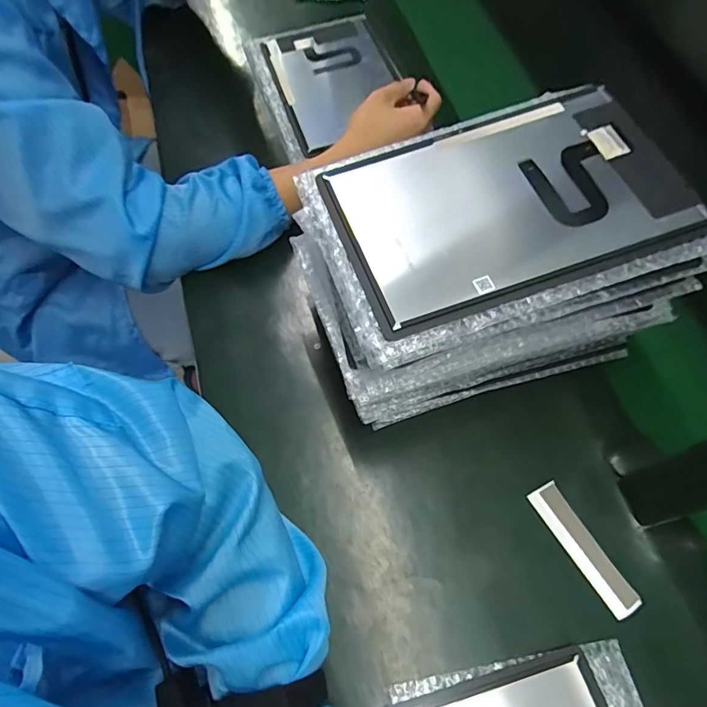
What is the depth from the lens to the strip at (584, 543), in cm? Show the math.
Edge pixels: (537, 488), (632, 615)
True span across the line of sight ≈ 13.5 cm
Span in pixels = √((632 - 537)² + (615 - 488)²) = 159 px
Focal length ≈ 470 px
Depth = focal length · true span / span in pixels = 470 · 13.5 / 159 = 39.9 cm
